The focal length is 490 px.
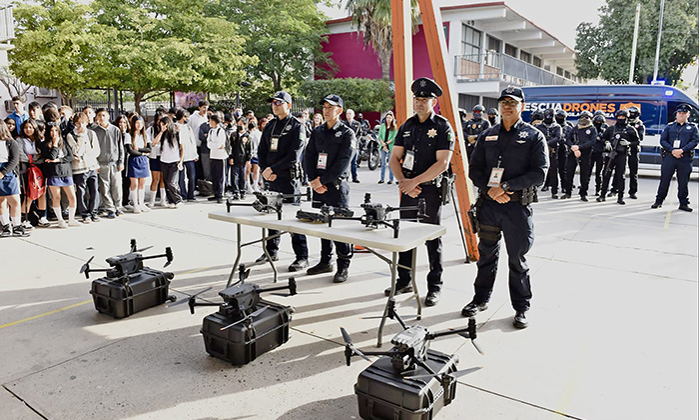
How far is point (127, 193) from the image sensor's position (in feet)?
30.1

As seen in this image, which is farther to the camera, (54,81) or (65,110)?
(54,81)

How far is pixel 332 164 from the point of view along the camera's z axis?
5.16m

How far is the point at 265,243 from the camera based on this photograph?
4973 mm

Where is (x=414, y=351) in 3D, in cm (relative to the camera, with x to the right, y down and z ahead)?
(35, 76, 263)

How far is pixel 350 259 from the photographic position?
561cm

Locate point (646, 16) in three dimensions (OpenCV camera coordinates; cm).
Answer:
(1810, -1177, 2970)

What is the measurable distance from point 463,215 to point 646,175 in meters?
13.4

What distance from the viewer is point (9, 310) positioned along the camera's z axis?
170 inches

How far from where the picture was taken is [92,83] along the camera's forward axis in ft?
68.2

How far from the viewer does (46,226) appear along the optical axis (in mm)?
7379

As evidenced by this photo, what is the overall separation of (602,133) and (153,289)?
10440 mm

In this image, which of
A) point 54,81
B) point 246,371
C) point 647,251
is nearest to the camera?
point 246,371

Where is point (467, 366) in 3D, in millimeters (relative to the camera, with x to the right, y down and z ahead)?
(838, 1106, 3451)

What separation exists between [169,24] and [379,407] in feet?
73.6

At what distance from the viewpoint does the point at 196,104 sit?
92.4 feet

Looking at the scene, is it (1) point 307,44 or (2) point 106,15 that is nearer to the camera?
(2) point 106,15

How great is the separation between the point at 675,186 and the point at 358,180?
29.1ft

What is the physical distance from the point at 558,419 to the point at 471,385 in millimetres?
549

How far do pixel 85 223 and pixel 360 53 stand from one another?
22.9 meters

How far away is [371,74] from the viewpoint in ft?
90.8

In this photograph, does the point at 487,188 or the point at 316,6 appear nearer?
the point at 487,188

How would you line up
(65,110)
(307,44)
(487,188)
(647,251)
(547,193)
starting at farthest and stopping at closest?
(307,44)
(547,193)
(65,110)
(647,251)
(487,188)
